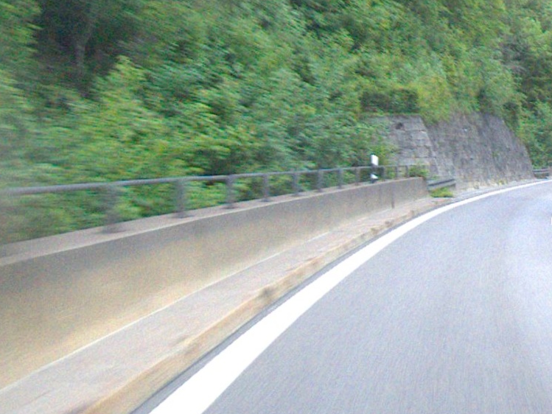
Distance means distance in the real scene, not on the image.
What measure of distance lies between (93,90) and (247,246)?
19.7 m

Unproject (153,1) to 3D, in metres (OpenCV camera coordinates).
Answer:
(-3.57, -5.79, 35.80)

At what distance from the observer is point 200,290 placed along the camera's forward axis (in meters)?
12.3

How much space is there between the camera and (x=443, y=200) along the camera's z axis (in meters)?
39.5

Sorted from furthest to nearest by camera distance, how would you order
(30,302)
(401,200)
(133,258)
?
(401,200), (133,258), (30,302)

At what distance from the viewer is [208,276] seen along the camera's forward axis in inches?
507

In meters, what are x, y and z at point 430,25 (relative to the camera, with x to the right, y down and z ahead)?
(7.98, -8.99, 61.10)

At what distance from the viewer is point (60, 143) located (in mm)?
27173

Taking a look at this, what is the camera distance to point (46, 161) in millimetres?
24638

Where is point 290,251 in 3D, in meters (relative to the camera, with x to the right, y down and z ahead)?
(0.23, 0.64, 17.90)

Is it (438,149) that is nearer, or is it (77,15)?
(77,15)

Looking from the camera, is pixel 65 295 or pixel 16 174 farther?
pixel 16 174

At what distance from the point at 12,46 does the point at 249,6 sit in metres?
14.9

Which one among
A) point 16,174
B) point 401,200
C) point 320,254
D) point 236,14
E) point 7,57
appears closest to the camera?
point 320,254

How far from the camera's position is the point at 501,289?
14.5 metres

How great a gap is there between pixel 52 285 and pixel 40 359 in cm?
48

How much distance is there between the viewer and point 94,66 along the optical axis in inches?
1450

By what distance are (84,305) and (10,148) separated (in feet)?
53.4

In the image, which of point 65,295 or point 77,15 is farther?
point 77,15

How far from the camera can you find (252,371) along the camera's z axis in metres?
8.75

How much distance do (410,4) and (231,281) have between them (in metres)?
45.9

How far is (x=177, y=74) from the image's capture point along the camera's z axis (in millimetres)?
32971

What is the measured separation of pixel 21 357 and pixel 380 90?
132 feet
